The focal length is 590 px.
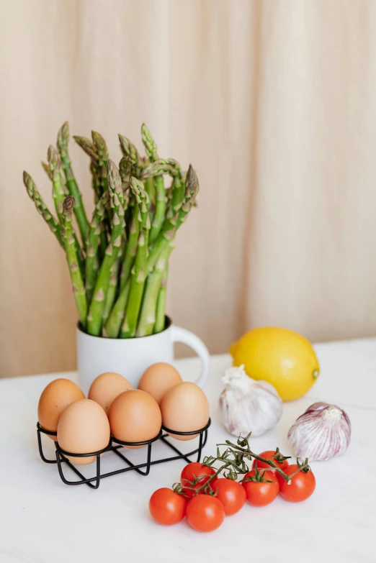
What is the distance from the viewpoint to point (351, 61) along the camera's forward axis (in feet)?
3.94

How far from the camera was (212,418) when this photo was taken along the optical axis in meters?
0.84

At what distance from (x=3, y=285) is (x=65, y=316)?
0.14m

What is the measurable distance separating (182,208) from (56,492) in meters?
0.41

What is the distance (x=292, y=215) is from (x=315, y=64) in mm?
310

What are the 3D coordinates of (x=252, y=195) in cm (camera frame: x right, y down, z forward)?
(14, -18, 124)

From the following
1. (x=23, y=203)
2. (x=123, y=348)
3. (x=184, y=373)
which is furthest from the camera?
(x=23, y=203)

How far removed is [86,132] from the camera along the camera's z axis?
1161 millimetres

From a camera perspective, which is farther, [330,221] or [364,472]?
[330,221]

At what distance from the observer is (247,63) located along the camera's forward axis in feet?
3.95

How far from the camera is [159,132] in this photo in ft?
3.73

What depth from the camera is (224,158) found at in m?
1.26

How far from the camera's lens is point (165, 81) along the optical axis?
3.70ft

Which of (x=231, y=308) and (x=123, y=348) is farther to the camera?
(x=231, y=308)

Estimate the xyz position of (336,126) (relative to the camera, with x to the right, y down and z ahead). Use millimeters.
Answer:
(311, -326, 1244)

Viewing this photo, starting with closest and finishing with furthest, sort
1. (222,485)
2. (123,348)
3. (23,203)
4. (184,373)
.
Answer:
(222,485) < (123,348) < (184,373) < (23,203)

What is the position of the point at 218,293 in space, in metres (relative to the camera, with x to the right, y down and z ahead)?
(0.07, 0.03, 1.34)

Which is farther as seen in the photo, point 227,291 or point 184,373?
point 227,291

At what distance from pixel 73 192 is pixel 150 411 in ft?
1.30

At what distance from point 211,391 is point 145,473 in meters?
0.26

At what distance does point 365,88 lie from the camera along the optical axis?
47.5 inches

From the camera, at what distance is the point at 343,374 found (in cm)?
100

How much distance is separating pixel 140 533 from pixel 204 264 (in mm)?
793
